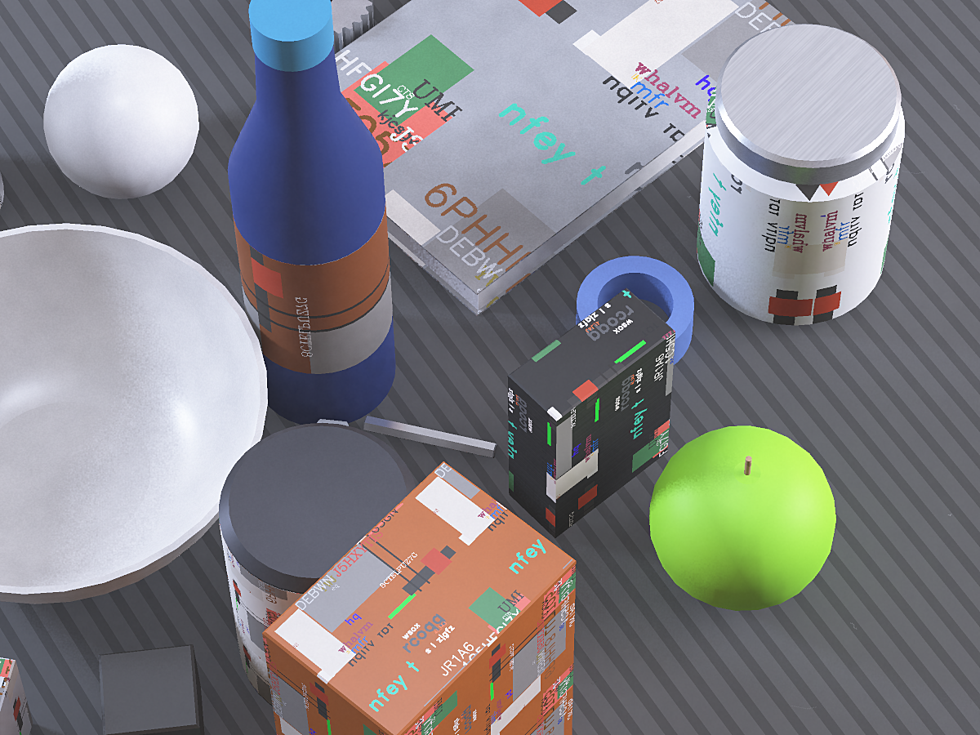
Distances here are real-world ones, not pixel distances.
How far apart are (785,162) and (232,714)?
308mm

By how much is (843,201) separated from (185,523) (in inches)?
11.57

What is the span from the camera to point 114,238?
129.4cm

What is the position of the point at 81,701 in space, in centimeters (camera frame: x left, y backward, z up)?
(16.1, -123.9, -13.1)

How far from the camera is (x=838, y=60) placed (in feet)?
4.174

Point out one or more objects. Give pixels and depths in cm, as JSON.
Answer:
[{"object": "box", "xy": [590, 412], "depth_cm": 122.1}]

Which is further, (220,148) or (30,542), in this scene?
(220,148)

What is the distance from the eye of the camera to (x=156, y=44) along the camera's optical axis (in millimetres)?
1427

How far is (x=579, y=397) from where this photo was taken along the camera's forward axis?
121.0 centimetres

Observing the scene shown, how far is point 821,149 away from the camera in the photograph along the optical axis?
1246 mm

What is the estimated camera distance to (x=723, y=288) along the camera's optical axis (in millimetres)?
1330

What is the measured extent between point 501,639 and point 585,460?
192mm

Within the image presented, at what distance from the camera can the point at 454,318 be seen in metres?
1.340

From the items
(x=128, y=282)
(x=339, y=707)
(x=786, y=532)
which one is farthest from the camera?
(x=128, y=282)

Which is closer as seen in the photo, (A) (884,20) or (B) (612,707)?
(B) (612,707)

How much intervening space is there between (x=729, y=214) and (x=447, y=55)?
0.589ft

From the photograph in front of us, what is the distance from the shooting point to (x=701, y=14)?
1412mm

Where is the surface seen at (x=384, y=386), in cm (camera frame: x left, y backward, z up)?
(4.4, -131.1, -0.8)
